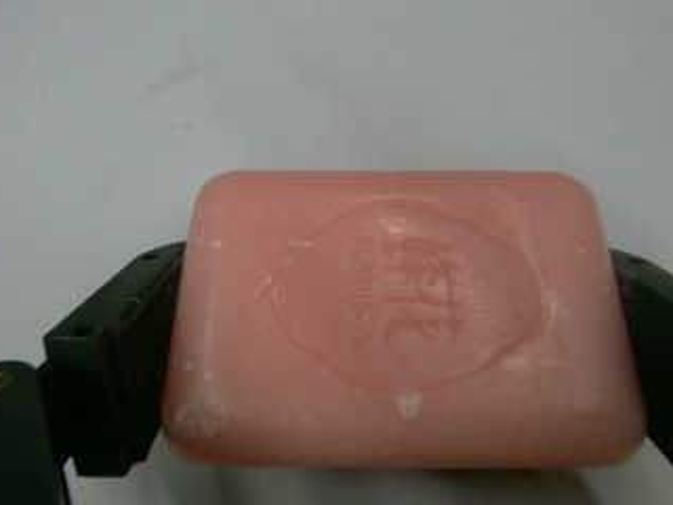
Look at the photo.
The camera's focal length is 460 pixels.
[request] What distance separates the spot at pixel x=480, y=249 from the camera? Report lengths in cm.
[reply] 7.9 centimetres
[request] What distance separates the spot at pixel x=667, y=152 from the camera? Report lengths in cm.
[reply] 12.3 centimetres
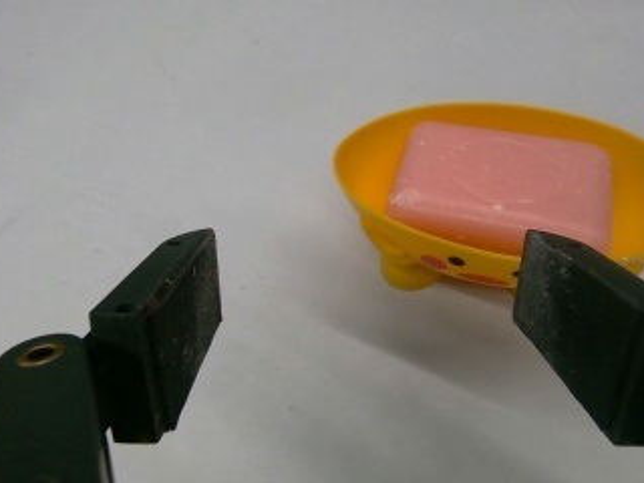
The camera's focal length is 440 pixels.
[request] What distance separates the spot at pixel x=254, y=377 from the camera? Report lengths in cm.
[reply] 18.7 centimetres
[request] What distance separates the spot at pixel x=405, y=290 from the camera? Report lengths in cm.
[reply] 20.1 centimetres
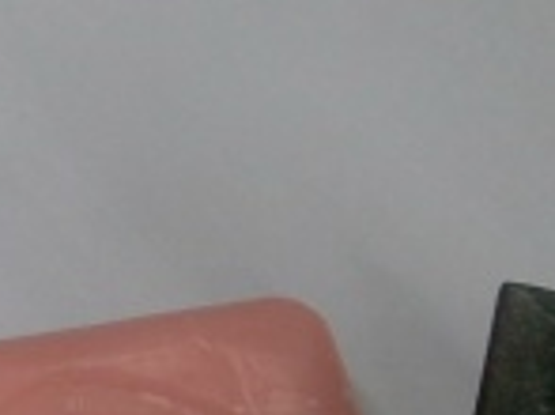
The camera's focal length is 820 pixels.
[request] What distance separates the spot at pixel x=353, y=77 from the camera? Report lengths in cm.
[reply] 19.1 centimetres
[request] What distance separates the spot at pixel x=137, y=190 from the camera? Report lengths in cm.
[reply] 16.4 centimetres
